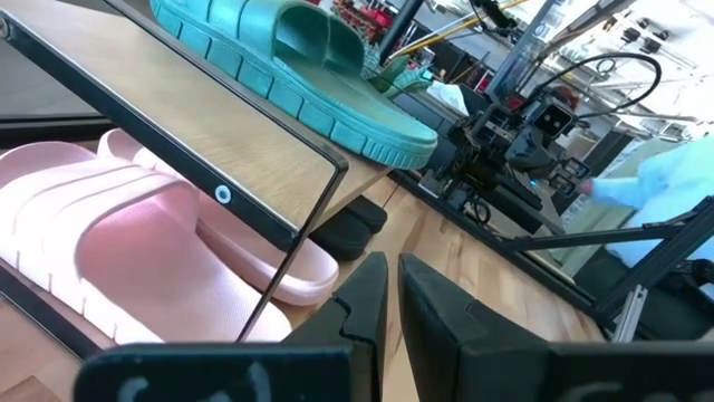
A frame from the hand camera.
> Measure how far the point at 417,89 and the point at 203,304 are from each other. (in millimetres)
517 mm
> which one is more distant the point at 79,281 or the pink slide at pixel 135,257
the pink slide at pixel 135,257
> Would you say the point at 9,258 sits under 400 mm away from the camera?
yep
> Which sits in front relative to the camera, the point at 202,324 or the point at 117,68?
the point at 117,68
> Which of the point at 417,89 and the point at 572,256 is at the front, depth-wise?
the point at 417,89
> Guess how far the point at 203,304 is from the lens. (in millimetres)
235 mm
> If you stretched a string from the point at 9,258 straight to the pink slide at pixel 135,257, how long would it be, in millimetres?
60 mm
